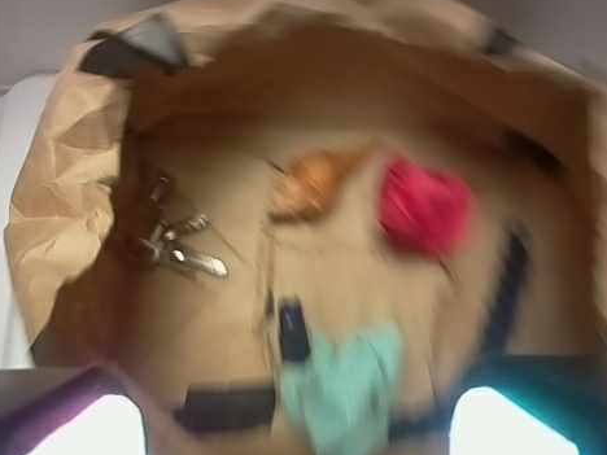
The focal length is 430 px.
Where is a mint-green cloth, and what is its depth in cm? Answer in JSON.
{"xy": [346, 397], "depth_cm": 18.5}
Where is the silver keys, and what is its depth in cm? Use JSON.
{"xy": [201, 262], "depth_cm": 24.7}
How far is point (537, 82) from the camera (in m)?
0.183
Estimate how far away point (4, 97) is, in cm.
27.0
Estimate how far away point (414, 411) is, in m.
0.235
